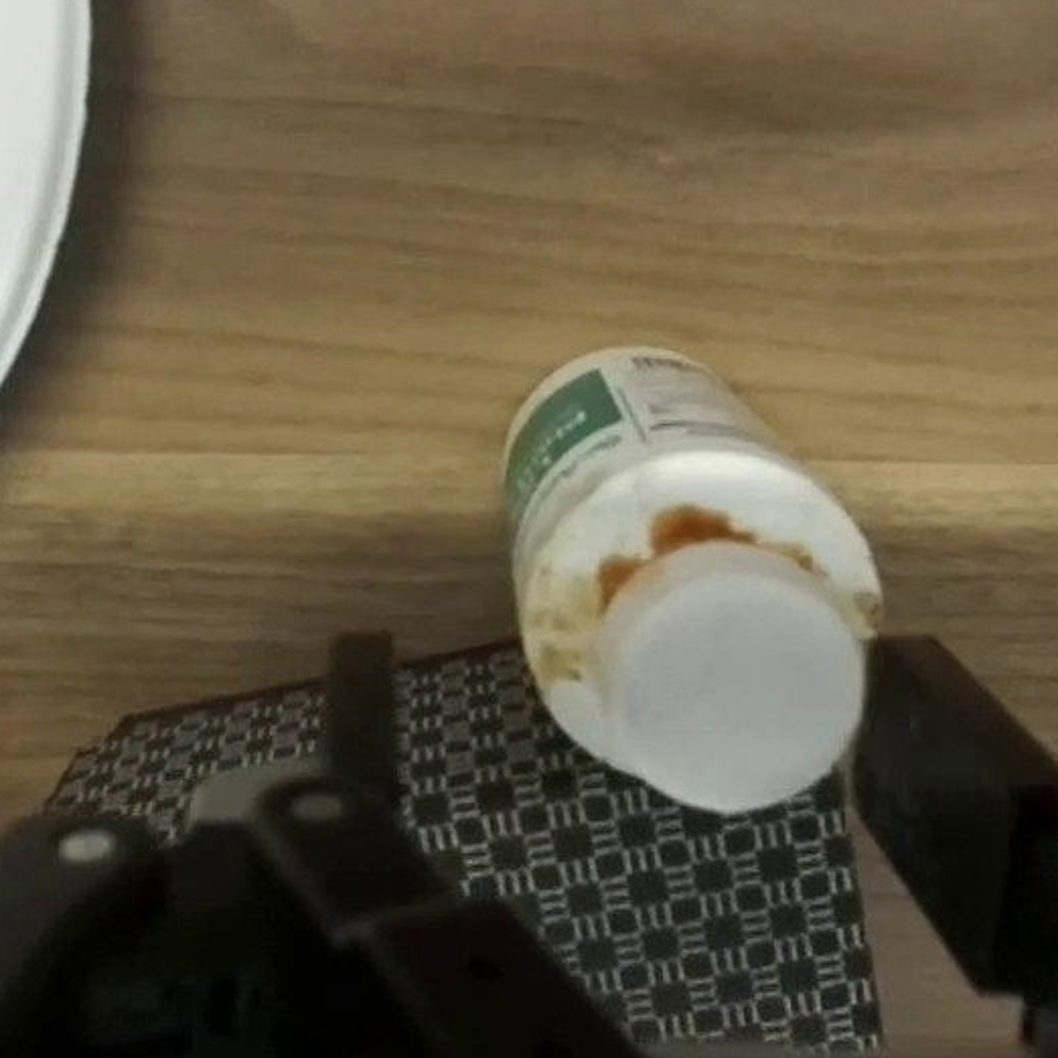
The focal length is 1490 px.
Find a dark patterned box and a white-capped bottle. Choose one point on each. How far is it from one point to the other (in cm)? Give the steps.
Dark patterned box: pixel (665, 915), depth ≈ 20.0 cm
White-capped bottle: pixel (684, 592), depth ≈ 15.4 cm
Gap across the image ≈ 4.6 cm
Depth gap = 20.0 - 15.4 = 4.6 cm
Distance = √(gap across the image² + depth gap²) = √(4.6² + 4.6²) = 6.5 cm
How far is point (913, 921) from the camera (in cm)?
26.9
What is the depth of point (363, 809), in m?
0.124
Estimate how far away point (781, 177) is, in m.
0.232
